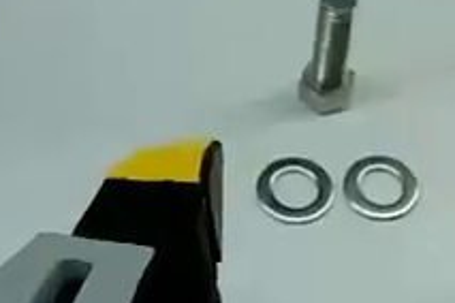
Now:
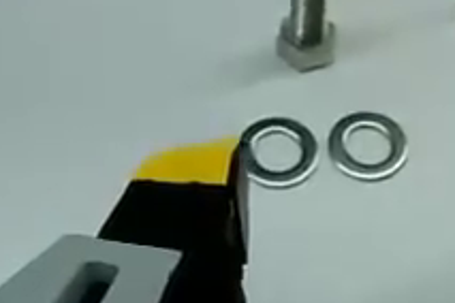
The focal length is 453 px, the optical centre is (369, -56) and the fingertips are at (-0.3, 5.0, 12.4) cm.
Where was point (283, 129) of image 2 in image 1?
[300, 169]
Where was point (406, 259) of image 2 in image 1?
[413, 293]
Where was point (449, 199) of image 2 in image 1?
out of view
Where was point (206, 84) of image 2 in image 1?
[224, 122]
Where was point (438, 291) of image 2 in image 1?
out of view
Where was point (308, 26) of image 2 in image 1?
[329, 72]
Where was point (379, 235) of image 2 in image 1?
[388, 270]
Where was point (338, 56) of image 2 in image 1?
[355, 102]
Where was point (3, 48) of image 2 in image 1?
[25, 70]
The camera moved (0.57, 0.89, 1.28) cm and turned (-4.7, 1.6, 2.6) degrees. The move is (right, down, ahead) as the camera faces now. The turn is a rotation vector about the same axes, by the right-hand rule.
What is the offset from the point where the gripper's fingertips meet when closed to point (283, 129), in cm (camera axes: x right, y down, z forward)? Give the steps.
Same point in image 1: (300, 169)
Lens distortion: too large to triangulate
Estimated depth ≈ 19.7 cm
Right of the camera ≈ -4.1 cm
Down from the camera ≈ 8.7 cm
From the fingertips = (right, down, depth) - fingertips = (-4.1, 8.7, 19.7) - (-0.3, 5.0, 12.4) = (-3.8, 3.7, 7.3) cm
Between the fingers? no
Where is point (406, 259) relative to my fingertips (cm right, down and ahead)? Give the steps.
Same point in image 1: (413, 293)
Lens distortion: too large to triangulate
Estimated depth ≈ 15.1 cm
Right of the camera ≈ 1.5 cm
Down from the camera ≈ 12.8 cm
From the fingertips = (right, down, depth) - fingertips = (1.5, 12.8, 15.1) - (-0.3, 5.0, 12.4) = (1.8, 7.8, 2.7) cm
Between the fingers? no
